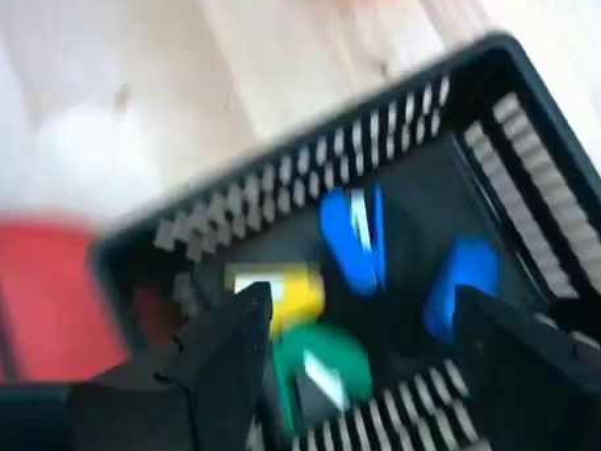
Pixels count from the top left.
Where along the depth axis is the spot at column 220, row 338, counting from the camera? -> approx. 2.9 inches
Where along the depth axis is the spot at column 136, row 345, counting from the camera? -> approx. 5.3 inches
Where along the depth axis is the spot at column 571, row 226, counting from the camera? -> approx. 5.6 inches
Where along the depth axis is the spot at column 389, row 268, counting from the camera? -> approx. 7.0 inches
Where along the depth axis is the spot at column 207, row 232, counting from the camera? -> approx. 6.3 inches
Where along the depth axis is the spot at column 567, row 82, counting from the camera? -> approx. 7.2 inches
